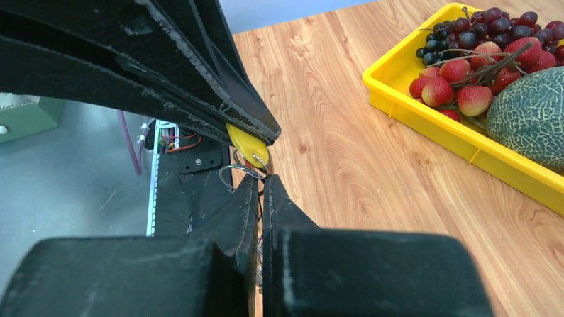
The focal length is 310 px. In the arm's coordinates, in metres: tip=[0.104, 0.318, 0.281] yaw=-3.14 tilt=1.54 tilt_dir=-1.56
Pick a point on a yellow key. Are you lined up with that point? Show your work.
Yellow key: at (248, 146)
Where the gripper would land if it went straight down: (248, 181)
Error right in the image ≈ 0.007 m
Error up in the image ≈ -0.003 m
Image right, in the arm's axes = (cos(yaw), sin(yaw)) = (cos(-3.14), sin(-3.14)) = (-1.000, -0.002)
Image up, in the arm's axes = (-sin(yaw), cos(yaw)) = (0.002, -1.000)
Move = error right × image right + error up × image up = 0.007 × (-1.000, -0.002) + (-0.003) × (0.002, -1.000) = (-0.007, 0.003) m
New position = tip + move = (0.104, 0.318) + (-0.007, 0.003) = (0.097, 0.321) m
Distance to move = √((-0.007)² + 0.003²) = 0.008 m
Lined up (within 0.02 m)? 0.008 < 0.02, so yes
